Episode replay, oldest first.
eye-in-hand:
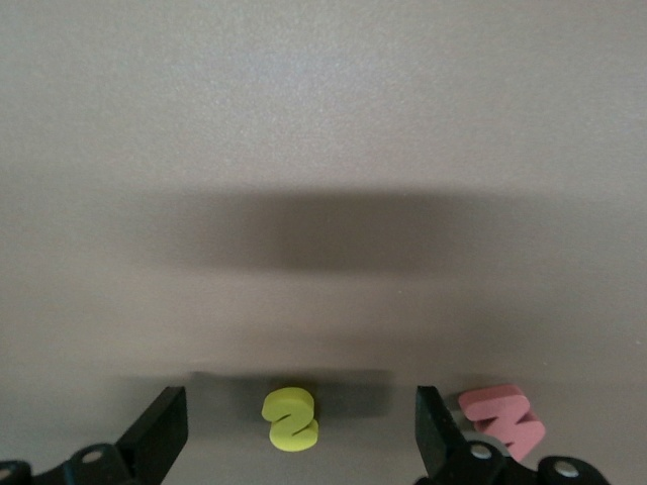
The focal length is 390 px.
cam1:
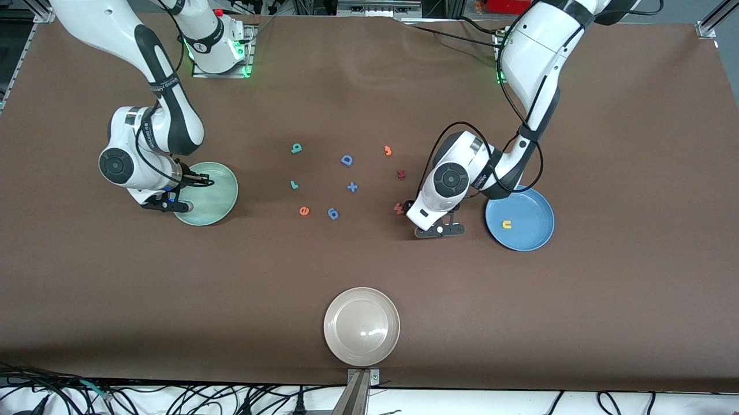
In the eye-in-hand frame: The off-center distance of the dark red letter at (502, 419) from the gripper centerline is 8.3 centimetres to the right.
